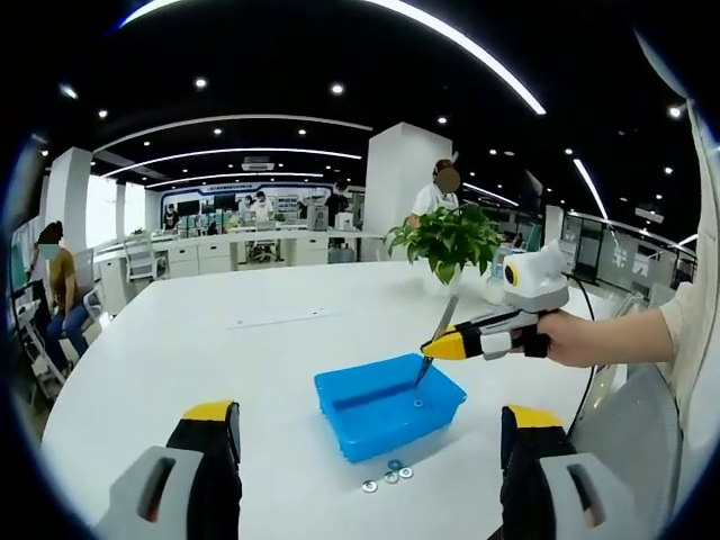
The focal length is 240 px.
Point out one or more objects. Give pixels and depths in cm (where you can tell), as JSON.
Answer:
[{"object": "potted plant", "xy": [449, 239], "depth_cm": 67.1}, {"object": "container", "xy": [371, 422], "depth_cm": 27.8}, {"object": "tweezers", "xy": [450, 309]}]

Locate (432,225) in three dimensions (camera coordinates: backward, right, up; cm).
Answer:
(-73.1, 19.5, 21.2)

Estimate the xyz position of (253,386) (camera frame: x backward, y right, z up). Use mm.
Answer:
(-317, -187, -150)

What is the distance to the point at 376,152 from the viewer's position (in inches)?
122.92

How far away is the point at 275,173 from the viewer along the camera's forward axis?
472.7cm

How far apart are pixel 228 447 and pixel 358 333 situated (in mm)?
464

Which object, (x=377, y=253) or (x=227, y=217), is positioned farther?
(x=227, y=217)

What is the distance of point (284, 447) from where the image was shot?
0.224m

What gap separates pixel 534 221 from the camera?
1603mm

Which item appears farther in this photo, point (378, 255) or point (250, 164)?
point (250, 164)

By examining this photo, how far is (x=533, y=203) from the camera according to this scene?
1.582 meters

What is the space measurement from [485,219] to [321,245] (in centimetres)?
223.5

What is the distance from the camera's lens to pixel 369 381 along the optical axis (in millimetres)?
325

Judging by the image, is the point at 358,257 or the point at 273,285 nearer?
the point at 273,285

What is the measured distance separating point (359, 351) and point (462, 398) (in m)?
0.236

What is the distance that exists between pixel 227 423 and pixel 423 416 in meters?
0.222

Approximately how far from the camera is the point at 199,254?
1934mm

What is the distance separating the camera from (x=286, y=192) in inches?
192.47
